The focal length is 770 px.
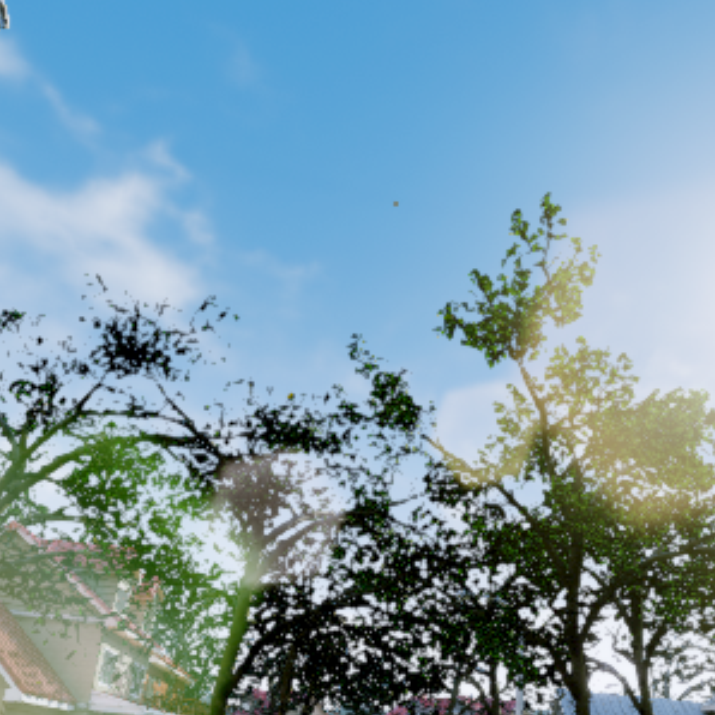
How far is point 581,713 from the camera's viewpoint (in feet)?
71.4

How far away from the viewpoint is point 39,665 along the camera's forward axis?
25155 mm

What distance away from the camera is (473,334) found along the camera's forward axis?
19.2m

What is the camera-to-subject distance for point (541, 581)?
28140 millimetres

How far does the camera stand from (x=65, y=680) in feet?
87.0

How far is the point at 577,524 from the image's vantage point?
2233 centimetres
